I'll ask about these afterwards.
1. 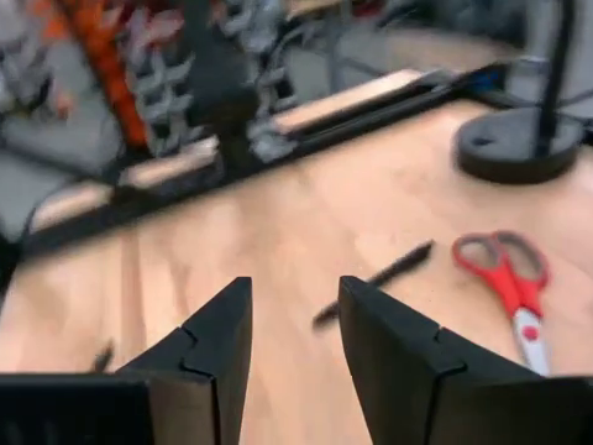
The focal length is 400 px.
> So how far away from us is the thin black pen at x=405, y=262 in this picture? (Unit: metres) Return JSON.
{"estimate_m": 0.381}
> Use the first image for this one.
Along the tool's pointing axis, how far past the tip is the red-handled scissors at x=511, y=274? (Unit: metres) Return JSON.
{"estimate_m": 0.201}
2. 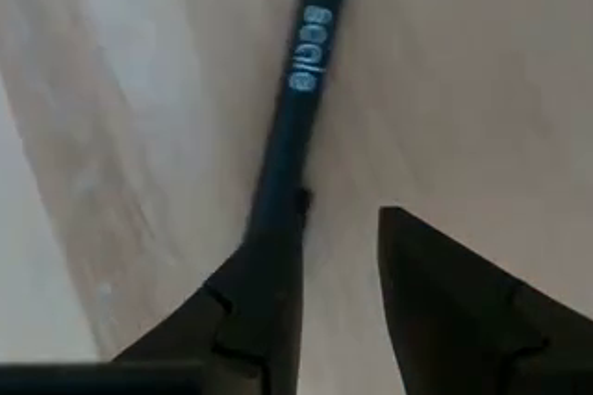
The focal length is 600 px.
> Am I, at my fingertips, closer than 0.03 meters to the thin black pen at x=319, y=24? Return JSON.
{"estimate": false}
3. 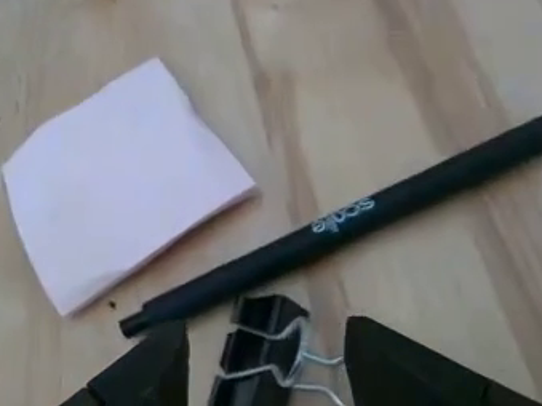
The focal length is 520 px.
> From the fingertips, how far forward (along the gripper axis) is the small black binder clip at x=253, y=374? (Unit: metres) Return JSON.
{"estimate_m": 0.018}
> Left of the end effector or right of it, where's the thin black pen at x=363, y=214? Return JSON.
{"estimate": "right"}
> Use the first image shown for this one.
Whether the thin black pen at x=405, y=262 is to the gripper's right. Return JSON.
{"estimate": true}
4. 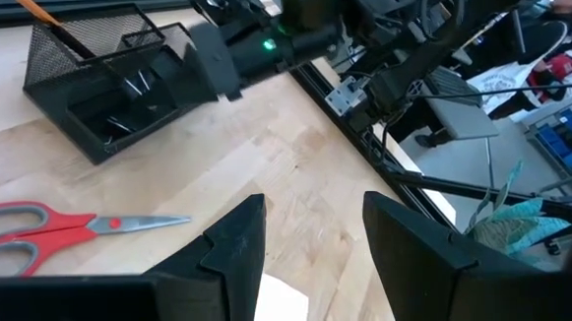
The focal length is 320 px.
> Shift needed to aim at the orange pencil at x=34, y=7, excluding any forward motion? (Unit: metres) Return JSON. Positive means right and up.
{"right_m": -0.203, "up_m": 0.074}
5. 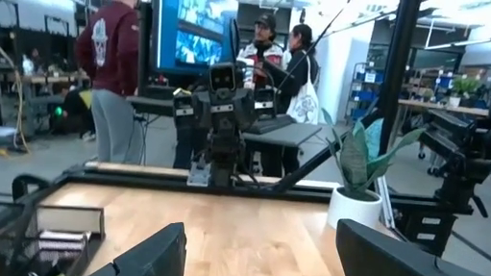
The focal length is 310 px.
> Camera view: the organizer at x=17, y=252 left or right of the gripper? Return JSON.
{"estimate": "left"}
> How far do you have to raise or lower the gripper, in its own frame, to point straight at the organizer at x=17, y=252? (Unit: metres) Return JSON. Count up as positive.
{"up_m": -0.147}
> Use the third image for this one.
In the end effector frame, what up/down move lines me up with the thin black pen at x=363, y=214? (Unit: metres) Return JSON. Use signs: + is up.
{"up_m": 0.014}
